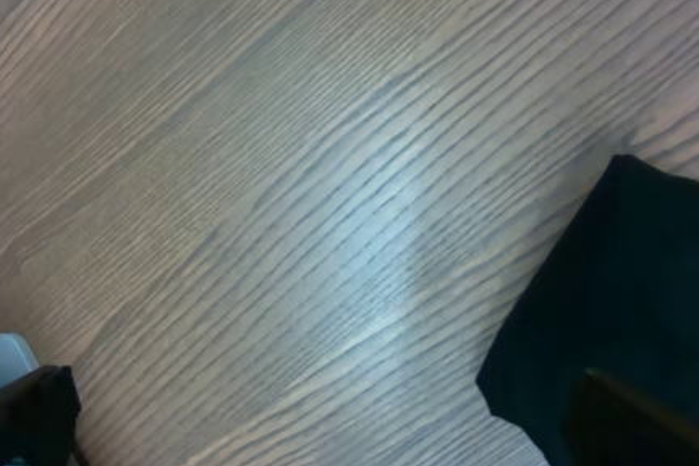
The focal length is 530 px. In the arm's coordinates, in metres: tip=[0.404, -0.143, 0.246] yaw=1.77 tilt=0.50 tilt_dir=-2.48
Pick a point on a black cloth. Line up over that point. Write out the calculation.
Black cloth: pixel (673, 300)
Going straight down, the gripper lands at: (412, 263)
Error right in the picture ~ 0.140 m
Error up in the picture ~ -0.012 m
Picture right, in the arm's axes = (cos(yaw), sin(yaw)) = (cos(1.77), sin(1.77)) = (-0.198, 0.980)
Picture up, in the arm's axes = (-sin(yaw), cos(yaw)) = (-0.980, -0.198)
Move = error right * picture right + error up * picture up = 0.140 * (-0.198, 0.980) + (-0.012) * (-0.980, -0.198) = (-0.016, 0.140) m
New position = tip + move = (0.404, -0.143) + (-0.016, 0.140) = (0.388, -0.003) m
Length of the move = sqrt((-0.016)**2 + 0.140**2) = 0.141 m
Lined up to begin with (within 0.02 m)? 0.141 >= 0.02, so no
